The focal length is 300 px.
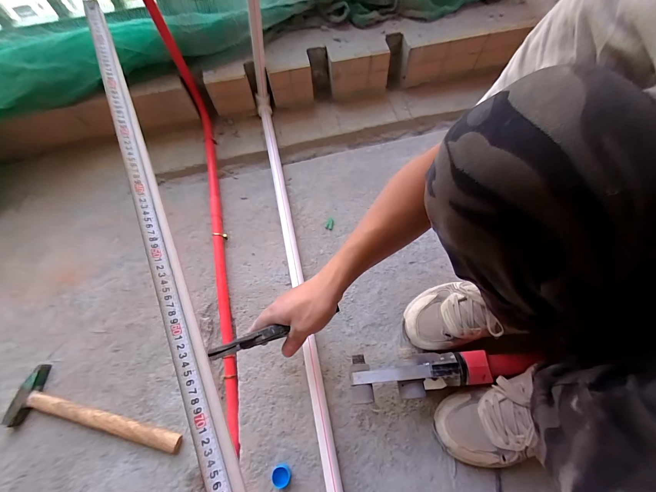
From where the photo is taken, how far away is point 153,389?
1.788 ft

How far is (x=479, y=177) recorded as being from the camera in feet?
0.612

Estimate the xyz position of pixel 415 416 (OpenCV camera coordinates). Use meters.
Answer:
(0.150, 0.294, 0.519)

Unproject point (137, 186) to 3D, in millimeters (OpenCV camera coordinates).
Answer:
(-253, -79, 400)

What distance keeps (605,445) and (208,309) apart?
592mm

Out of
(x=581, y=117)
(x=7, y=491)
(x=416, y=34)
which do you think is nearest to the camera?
(x=581, y=117)

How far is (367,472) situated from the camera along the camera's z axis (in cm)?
49.1

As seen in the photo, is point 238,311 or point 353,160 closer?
point 238,311

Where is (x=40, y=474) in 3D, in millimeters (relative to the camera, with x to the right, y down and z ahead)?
(-470, 373, 494)

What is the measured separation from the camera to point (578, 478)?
0.590 ft

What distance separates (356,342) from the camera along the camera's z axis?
0.573 m

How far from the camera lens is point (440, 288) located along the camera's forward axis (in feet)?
1.889

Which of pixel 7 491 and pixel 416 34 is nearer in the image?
pixel 7 491

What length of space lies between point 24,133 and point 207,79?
16.10 inches

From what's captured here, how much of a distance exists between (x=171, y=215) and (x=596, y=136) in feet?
2.384

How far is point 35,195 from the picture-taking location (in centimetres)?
71.5

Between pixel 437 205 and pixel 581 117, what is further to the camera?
pixel 437 205

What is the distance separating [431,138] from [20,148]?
3.223 ft

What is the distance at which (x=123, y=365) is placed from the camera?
0.563 metres

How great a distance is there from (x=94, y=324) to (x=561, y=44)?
0.791 metres

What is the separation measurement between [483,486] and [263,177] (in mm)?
720

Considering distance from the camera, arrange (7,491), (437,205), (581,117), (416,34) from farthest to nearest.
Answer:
(416,34) → (7,491) → (437,205) → (581,117)

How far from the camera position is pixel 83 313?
23.54 inches
